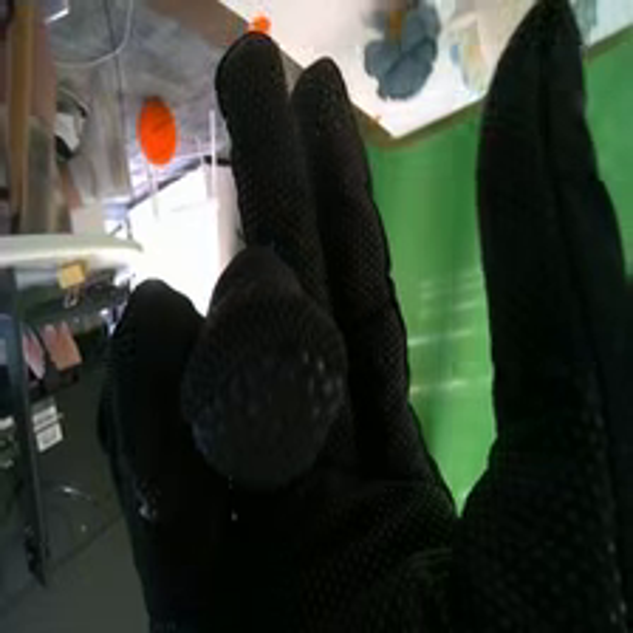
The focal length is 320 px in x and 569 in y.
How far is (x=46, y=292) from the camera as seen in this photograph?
0.466 meters

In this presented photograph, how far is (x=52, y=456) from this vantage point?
46.1cm

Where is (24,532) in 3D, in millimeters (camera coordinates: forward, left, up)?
(430, 400, -166)

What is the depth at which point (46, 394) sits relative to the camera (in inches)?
18.58

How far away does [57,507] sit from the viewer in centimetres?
45.6

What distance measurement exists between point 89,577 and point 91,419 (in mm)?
132

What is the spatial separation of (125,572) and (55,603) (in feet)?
0.283

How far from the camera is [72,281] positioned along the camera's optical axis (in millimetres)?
463

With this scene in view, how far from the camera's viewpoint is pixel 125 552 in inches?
19.95

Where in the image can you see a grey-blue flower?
[402, 55]

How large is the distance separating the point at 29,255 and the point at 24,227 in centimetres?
38.9

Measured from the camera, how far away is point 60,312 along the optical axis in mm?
493

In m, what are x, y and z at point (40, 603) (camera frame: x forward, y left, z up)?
(0.430, 0.378, -0.220)

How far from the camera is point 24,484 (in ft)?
1.420
